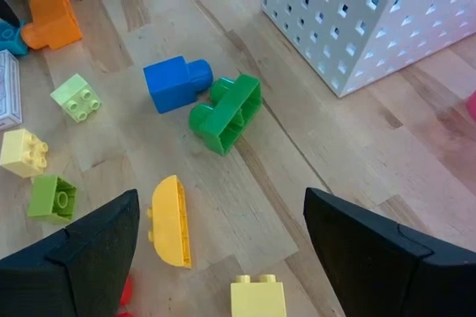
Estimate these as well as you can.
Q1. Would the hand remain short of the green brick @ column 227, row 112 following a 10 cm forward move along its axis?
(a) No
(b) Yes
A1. (b)

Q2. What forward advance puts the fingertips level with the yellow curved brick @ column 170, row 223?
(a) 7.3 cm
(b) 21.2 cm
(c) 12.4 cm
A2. (a)

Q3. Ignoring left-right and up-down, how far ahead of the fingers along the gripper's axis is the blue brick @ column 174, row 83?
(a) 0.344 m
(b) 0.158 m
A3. (b)

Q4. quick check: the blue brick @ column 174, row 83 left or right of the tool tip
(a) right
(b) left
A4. (b)

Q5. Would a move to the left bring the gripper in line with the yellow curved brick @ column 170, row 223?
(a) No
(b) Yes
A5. (b)

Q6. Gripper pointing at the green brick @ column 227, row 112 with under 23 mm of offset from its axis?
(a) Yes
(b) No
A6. (a)

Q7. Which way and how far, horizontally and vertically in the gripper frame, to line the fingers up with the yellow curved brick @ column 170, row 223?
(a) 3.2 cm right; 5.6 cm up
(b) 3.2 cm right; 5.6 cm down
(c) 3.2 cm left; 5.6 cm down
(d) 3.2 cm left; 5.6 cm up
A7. (c)

